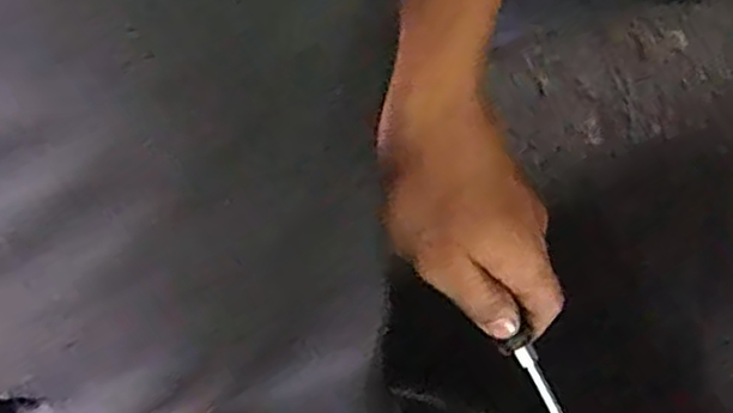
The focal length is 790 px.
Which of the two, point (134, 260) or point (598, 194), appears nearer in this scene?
point (134, 260)

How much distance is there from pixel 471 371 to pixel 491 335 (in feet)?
0.343

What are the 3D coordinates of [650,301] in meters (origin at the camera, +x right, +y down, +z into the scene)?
(0.212, 0.071, 0.560)

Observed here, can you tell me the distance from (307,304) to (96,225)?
8.1 cm

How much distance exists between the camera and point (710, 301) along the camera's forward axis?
1.802 ft

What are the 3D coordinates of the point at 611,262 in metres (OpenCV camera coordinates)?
(0.188, 0.043, 0.583)

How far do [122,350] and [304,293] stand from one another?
4.3 cm

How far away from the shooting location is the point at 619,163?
0.624m

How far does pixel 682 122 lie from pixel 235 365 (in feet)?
1.676

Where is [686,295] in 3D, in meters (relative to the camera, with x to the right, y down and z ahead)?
(0.239, 0.066, 0.556)

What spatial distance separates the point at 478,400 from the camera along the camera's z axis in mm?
515

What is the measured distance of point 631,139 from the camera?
2.075ft

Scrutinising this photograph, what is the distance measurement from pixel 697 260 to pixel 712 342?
0.070 m

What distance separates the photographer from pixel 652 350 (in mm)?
535

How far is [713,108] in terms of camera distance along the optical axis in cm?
62.3

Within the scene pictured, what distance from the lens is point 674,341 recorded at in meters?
0.538

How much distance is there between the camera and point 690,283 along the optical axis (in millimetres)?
560

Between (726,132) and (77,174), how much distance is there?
59.3 centimetres

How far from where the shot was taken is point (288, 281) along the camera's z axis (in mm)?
188
